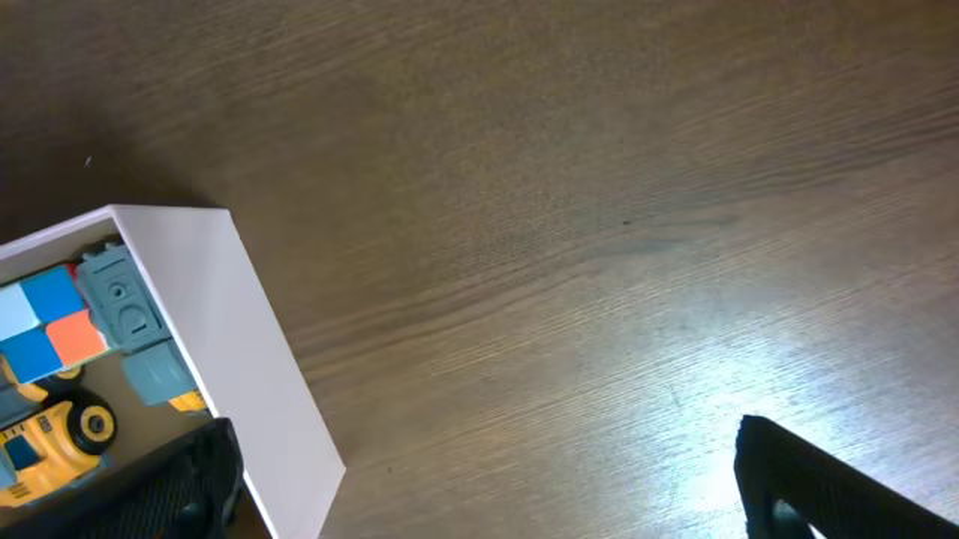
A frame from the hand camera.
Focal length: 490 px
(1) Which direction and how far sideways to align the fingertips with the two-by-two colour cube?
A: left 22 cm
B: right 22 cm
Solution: A
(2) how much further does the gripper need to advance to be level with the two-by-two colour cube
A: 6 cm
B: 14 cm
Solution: B
